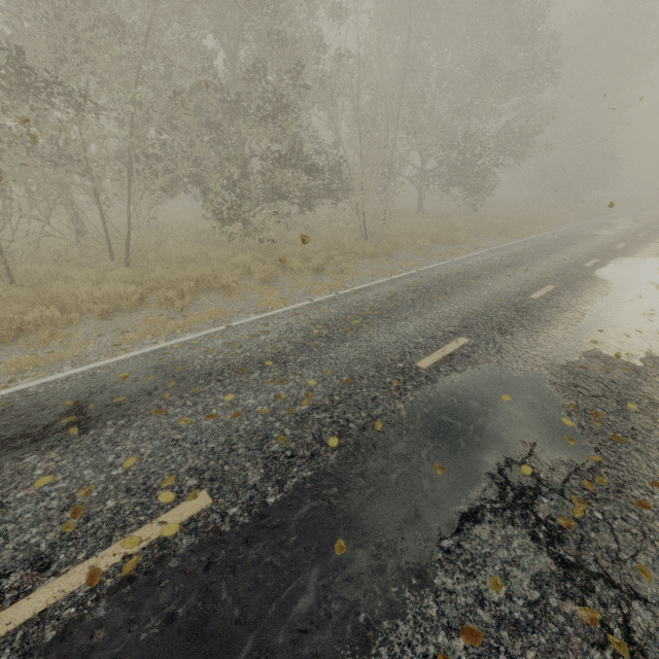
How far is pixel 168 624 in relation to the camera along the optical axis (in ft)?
7.30

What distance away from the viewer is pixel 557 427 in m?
4.07

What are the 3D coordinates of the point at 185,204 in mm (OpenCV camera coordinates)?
(-12261, -10679, 28125)

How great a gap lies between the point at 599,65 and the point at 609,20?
3020 millimetres

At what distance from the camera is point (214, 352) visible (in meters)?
5.66

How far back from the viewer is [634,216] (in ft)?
86.3

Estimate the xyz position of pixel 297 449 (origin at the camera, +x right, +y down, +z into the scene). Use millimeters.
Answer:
(-357, 1322, 3631)

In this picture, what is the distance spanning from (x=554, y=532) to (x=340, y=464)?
6.49 feet

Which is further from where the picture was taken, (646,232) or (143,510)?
(646,232)

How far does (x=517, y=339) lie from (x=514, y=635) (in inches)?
194

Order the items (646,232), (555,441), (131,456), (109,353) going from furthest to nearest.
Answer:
1. (646,232)
2. (109,353)
3. (555,441)
4. (131,456)

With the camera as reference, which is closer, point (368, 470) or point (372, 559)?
point (372, 559)

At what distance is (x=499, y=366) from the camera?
209 inches

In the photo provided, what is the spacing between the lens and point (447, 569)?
259cm

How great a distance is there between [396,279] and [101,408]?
26.0 ft

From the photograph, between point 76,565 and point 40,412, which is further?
point 40,412

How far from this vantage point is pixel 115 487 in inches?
125

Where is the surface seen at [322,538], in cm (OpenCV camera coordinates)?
(-6, 175, 277)

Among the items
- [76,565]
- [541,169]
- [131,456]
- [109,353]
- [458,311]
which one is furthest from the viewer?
[541,169]

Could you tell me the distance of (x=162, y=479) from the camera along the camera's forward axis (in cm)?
326

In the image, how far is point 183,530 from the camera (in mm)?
2795
